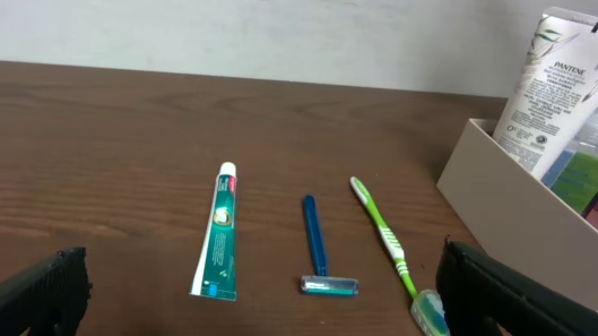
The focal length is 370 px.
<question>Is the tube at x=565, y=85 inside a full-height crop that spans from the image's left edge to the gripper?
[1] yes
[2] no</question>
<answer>[2] no</answer>
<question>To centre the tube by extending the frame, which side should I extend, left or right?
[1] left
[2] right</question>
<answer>[2] right</answer>
